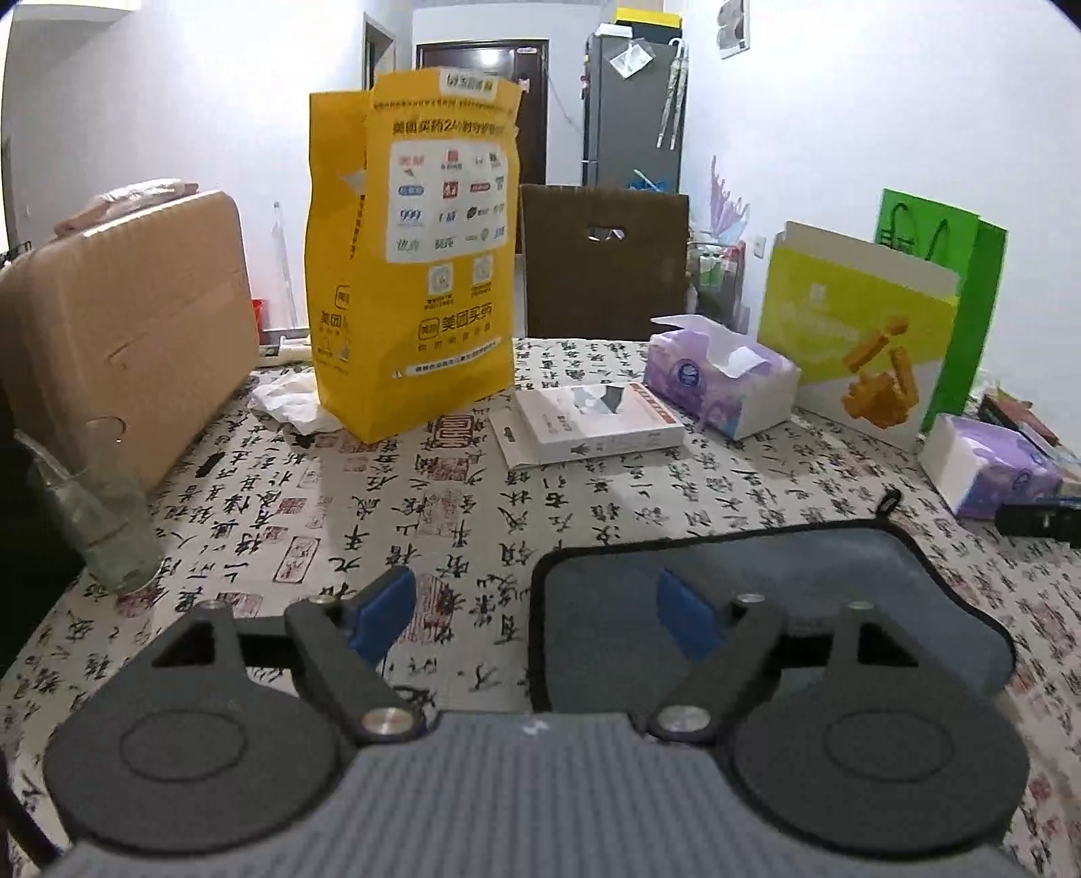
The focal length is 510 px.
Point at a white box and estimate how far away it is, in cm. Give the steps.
Position in the image: (553, 425)
Edges: (496, 432), (668, 409)
Apparent span = √((668 - 496)² + (432 - 409)²) = 174 px
Physical span ≈ 15.9 cm
Depth = focal length × physical span / apparent span = 510 × 15.9 / 174 = 46.6 cm
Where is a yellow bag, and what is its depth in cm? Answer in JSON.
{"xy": [414, 159], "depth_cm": 31.8}
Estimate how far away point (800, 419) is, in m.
0.497
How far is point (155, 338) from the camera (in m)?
0.339
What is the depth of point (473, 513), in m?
0.363
